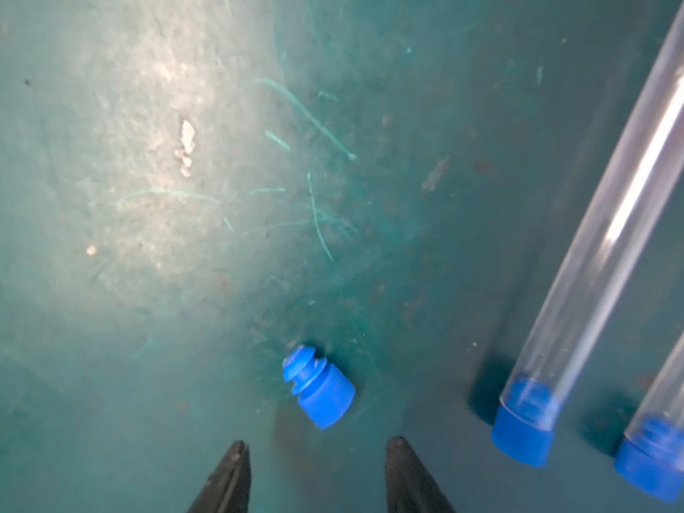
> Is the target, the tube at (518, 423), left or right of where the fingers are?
Going by the photo, right.
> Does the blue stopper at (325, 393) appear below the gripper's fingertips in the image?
No.
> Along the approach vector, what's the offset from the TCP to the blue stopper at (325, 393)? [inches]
0.6 in along the approach axis.
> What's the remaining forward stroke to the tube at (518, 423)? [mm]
Looks like 11 mm.
